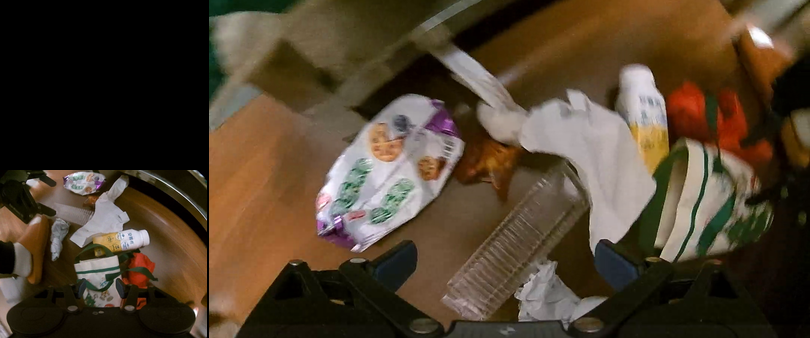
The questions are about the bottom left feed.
Query: Ranking the white-and-yellow bottle at (124, 242) and the crumpled paper wad at (58, 234) by distance from the camera, which comes out farther?
Result: the crumpled paper wad
Query: how far apart the small white tote bag at (98, 268) and the white-and-yellow bottle at (124, 242)
(Unit: centimetres)
Result: 8.1 centimetres
Query: Set the gripper width for the white-and-yellow bottle at (124, 242): how wide is it (centimetres)?
Result: 4.4 centimetres
